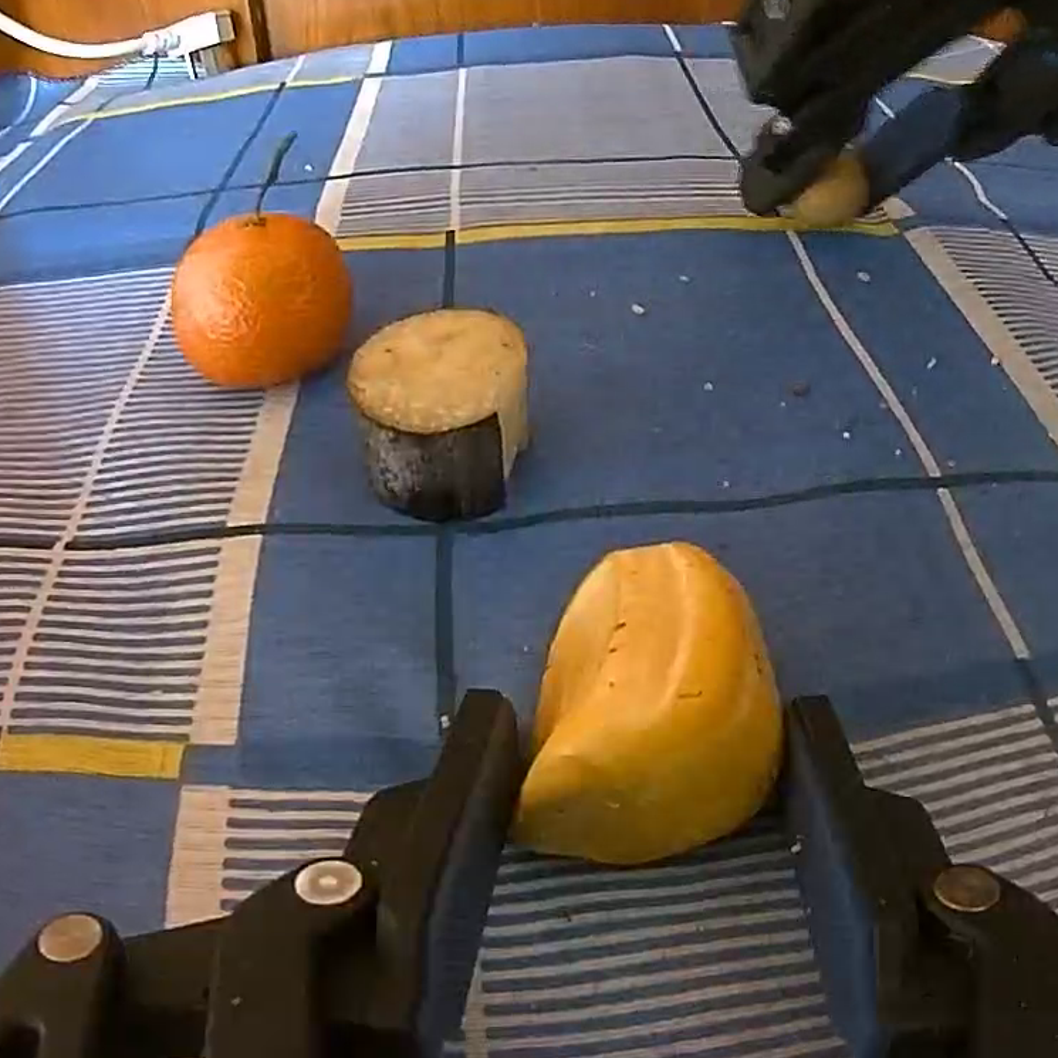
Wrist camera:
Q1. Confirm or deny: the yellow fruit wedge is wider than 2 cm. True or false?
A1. True.

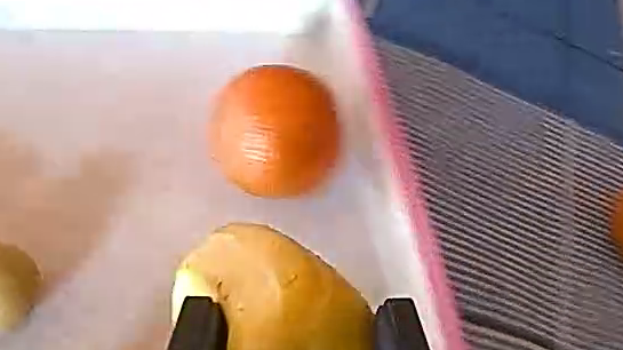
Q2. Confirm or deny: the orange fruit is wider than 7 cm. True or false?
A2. False.

